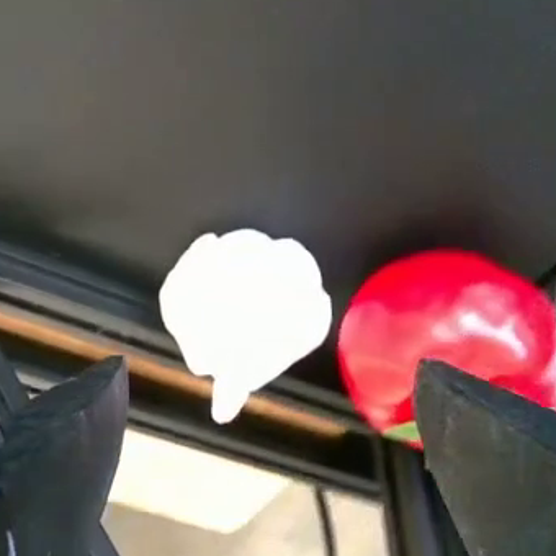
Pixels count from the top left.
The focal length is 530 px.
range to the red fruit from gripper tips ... 7.8 cm.
